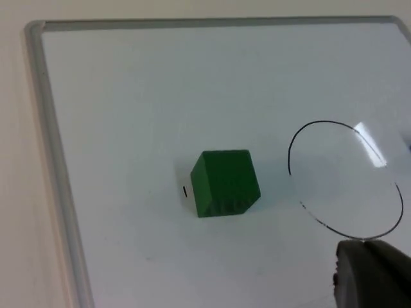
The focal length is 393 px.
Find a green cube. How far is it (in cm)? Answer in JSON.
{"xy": [224, 183], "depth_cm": 35.8}
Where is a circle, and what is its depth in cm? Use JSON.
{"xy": [343, 180], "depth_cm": 46.7}
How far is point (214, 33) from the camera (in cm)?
52.7
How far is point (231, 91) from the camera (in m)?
0.486
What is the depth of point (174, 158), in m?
0.417
